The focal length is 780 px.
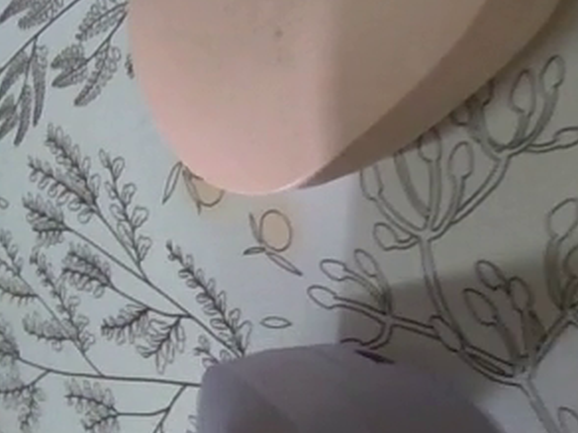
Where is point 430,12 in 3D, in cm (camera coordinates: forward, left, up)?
(7.2, -1.3, 1.9)

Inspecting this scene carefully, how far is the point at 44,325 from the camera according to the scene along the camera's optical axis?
180 mm

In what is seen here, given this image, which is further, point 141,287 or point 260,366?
point 141,287

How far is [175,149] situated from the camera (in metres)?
0.101

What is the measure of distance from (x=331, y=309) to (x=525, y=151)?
0.042 metres

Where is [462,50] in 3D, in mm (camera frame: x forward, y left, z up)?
(74, -17, 16)

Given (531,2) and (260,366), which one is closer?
(531,2)

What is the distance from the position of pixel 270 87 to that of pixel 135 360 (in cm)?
8.9

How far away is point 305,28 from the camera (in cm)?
8.1

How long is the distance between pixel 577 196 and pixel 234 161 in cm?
4.2

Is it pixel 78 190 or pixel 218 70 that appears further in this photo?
pixel 78 190

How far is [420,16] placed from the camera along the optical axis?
2.85 inches

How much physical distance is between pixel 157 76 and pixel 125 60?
4.6cm

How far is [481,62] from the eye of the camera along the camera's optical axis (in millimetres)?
79

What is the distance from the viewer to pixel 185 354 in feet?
0.486

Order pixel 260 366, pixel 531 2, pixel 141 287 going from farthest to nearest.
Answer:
pixel 141 287
pixel 260 366
pixel 531 2

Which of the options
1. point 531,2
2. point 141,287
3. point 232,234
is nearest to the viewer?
point 531,2

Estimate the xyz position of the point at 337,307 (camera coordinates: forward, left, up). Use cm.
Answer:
(12.1, -0.8, -1.4)

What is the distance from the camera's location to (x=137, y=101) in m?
0.143

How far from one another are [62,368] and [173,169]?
65mm

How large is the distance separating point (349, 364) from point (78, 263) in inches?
3.27

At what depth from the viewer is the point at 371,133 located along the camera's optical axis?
0.271 ft

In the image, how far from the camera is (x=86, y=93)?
153 millimetres
